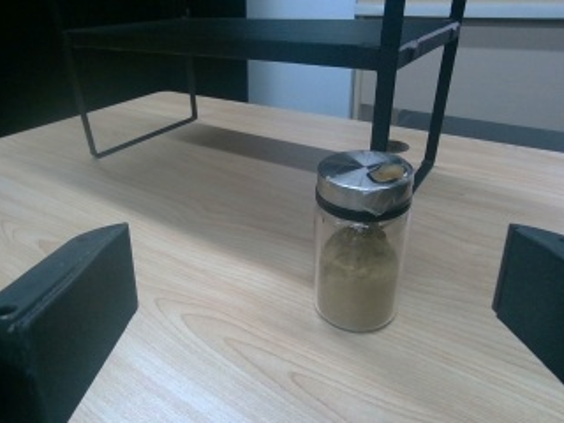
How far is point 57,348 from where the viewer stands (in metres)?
0.065

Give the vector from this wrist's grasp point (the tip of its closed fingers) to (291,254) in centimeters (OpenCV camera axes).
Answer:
(0.2, 3.6, 28.5)

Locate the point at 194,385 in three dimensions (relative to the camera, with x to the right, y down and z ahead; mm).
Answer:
(-62, 123, 270)

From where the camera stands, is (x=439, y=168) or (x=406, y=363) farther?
(x=439, y=168)

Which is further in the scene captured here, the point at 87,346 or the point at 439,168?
the point at 439,168

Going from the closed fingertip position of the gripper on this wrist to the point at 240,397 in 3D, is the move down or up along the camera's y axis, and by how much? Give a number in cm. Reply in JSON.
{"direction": "down", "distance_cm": 11.9}

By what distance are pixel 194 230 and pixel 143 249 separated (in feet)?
0.200

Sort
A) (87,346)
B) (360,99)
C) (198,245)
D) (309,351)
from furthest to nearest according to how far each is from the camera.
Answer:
(360,99) > (198,245) > (309,351) > (87,346)

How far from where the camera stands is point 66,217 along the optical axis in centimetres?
47.2

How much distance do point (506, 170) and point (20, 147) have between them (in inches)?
32.14

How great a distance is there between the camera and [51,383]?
63 mm

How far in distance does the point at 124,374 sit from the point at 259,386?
0.100m

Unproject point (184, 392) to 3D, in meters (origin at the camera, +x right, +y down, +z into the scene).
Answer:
(-0.068, 0.126, 0.265)

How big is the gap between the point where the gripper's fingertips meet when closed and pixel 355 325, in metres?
0.212

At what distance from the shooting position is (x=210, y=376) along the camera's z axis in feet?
0.904

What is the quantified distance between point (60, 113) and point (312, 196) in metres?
0.960

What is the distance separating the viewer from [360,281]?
278mm

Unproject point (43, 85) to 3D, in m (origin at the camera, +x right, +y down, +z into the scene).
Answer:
(-0.668, -0.352, 1.056)

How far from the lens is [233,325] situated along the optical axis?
0.318m

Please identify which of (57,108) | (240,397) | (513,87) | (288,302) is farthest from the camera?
(513,87)

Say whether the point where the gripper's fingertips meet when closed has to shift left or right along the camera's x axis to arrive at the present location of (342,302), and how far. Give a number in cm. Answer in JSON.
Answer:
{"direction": "right", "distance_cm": 3.9}

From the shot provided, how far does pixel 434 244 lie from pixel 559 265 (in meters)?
0.346

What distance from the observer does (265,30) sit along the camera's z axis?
1.435 ft

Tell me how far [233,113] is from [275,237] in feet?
1.569

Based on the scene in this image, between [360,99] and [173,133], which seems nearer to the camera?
[173,133]

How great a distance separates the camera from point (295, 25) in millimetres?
486

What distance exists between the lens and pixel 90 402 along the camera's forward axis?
259 millimetres
